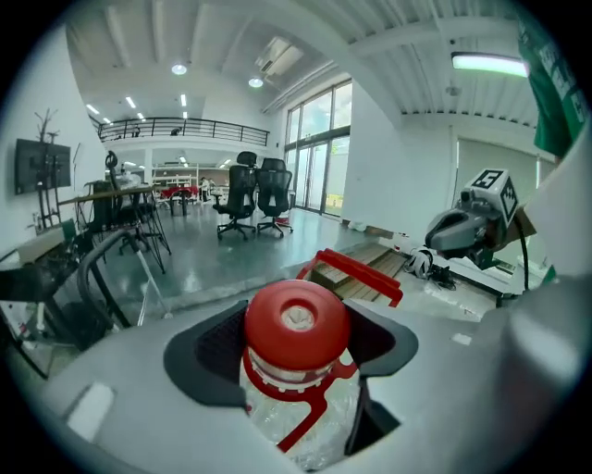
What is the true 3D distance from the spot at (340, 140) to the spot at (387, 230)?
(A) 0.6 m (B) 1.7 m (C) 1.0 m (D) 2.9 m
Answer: D
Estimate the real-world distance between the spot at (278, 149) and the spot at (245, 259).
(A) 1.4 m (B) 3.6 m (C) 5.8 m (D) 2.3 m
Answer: C
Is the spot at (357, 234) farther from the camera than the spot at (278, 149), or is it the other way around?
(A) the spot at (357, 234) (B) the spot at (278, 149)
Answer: B
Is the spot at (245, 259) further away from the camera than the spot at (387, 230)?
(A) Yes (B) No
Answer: B
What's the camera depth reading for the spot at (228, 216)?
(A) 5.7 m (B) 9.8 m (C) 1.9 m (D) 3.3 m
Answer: D
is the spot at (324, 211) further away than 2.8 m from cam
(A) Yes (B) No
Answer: A
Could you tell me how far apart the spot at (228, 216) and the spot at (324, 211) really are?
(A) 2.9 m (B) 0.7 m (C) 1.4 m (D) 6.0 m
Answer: A
